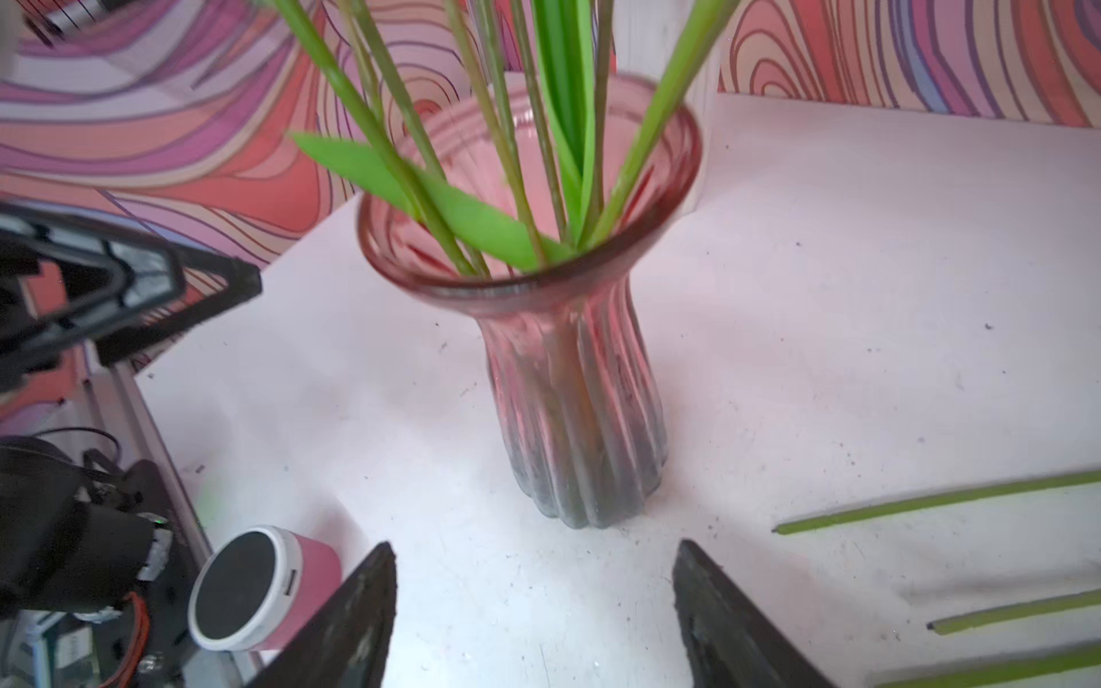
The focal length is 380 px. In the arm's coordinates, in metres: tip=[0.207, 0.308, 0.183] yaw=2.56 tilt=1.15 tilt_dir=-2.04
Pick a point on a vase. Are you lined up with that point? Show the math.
Vase: pixel (571, 378)
Where the gripper would land, going straight down: (592, 623)
Offset right in the image ~ 0.013 m, ignoring height (the point only appears left of the landing spot because of the viewpoint)
Offset up in the image ~ 0.061 m
Image right, in the arm's axes = (cos(yaw), sin(yaw)) = (cos(2.56), sin(2.56)) = (-0.836, 0.549)
Image up, in the arm's axes = (-sin(yaw), cos(yaw)) = (-0.549, -0.836)
Move = offset right * image right + offset up * image up = 0.013 * (-0.836, 0.549) + 0.061 * (-0.549, -0.836) = (-0.044, -0.044) m
Target = tip + move = (0.207, 0.308) + (-0.044, -0.044) = (0.163, 0.264) m
Length of the move = sqrt((-0.044)**2 + (-0.044)**2) = 0.062 m
Lined up (within 0.02 m)? 0.062 >= 0.02, so no
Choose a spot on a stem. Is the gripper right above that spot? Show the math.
Stem: pixel (961, 493)
Where the gripper would land, going straight down: (592, 623)
Offset right in the image ~ 0.212 m
Offset up in the image ~ 0.052 m
Image right, in the arm's axes = (cos(yaw), sin(yaw)) = (cos(2.56), sin(2.56)) = (-0.836, 0.549)
Image up, in the arm's axes = (-sin(yaw), cos(yaw)) = (-0.549, -0.836)
Move = offset right * image right + offset up * image up = 0.212 * (-0.836, 0.549) + 0.052 * (-0.549, -0.836) = (-0.206, 0.073) m
Target = tip + move = (0.207, 0.308) + (-0.206, 0.073) = (0.001, 0.381) m
Length of the move = sqrt((-0.206)**2 + 0.073**2) = 0.219 m
Lined up (within 0.02 m)? 0.219 >= 0.02, so no
